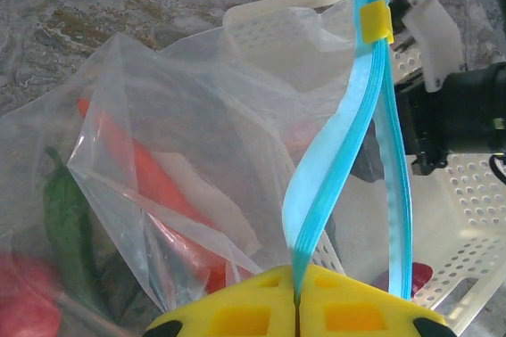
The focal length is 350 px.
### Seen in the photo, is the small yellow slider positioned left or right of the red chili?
right

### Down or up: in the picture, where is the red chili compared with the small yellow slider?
down

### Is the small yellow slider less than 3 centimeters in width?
yes

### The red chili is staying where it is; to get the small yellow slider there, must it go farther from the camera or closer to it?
farther

